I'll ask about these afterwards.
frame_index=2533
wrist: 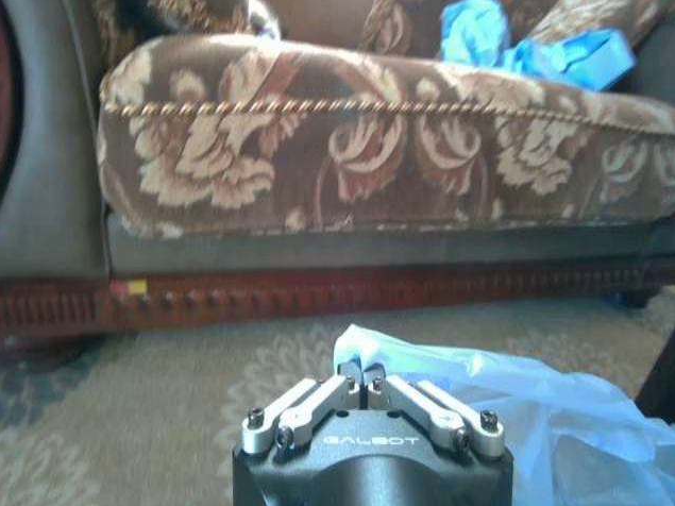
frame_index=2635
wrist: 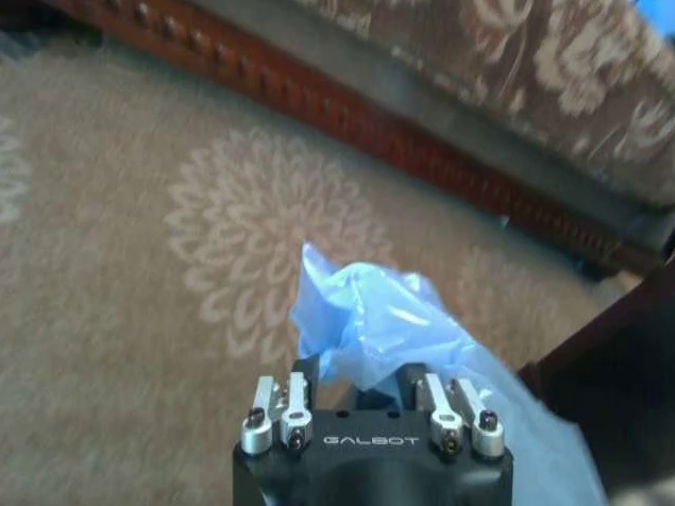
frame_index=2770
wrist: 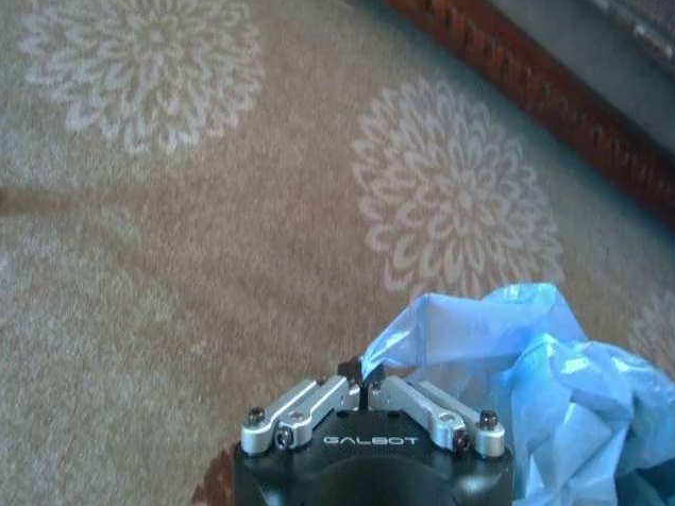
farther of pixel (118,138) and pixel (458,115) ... Pixel (458,115)
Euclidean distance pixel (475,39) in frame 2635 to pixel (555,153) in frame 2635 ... 12 inches
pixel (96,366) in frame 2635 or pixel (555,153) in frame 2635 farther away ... Pixel (555,153) in frame 2635
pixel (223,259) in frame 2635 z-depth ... 22 inches
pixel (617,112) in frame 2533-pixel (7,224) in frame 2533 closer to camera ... Pixel (7,224) in frame 2533
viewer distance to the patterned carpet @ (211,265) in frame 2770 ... 18 inches
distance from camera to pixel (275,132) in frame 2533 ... 21 inches
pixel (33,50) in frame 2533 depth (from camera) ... 19 inches
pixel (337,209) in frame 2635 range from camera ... 29 inches
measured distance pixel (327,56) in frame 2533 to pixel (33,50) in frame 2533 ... 16 inches
